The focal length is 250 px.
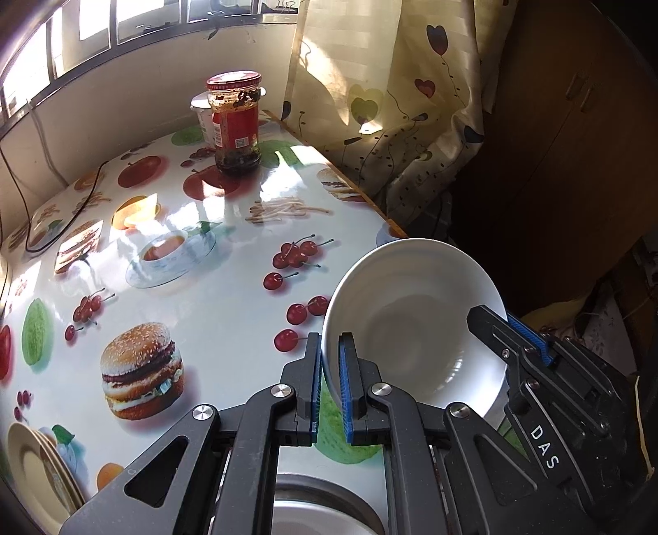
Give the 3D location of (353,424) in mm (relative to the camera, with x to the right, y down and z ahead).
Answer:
(8, 45, 67)

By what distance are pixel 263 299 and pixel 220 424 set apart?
0.159 meters

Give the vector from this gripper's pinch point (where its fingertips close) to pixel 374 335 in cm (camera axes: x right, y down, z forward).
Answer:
(2.9, 0.1, 1.6)

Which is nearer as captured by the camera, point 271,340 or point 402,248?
point 402,248

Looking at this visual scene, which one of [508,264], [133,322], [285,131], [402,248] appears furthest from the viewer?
[508,264]

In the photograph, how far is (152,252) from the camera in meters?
0.227

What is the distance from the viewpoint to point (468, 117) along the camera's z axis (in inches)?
13.60

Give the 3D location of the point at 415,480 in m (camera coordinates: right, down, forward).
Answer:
(0.020, 0.047, 0.041)

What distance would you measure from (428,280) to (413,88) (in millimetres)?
474

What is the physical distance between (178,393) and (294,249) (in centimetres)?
17.5

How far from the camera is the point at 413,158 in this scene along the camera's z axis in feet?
1.491

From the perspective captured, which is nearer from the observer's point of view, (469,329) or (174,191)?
(469,329)

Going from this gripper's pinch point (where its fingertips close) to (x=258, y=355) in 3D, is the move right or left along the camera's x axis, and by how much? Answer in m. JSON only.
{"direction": "left", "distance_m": 0.056}

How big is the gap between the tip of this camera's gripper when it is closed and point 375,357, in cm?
3.7

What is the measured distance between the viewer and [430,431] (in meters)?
0.062

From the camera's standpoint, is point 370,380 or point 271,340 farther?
point 271,340

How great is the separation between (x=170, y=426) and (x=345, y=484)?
14.6 centimetres

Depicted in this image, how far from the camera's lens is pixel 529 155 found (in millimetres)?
521

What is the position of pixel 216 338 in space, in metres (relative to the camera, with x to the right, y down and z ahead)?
(-0.094, 0.053, 0.194)

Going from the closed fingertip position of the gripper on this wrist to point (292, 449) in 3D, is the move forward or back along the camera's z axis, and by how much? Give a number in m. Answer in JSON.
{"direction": "forward", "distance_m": 0.026}

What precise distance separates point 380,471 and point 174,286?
245mm

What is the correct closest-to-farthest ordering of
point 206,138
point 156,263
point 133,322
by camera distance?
point 133,322
point 156,263
point 206,138

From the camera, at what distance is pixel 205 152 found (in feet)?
1.102

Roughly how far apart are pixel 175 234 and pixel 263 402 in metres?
0.243

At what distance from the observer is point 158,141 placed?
350 mm

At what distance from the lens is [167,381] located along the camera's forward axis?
0.545ft

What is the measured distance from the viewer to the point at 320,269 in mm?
244
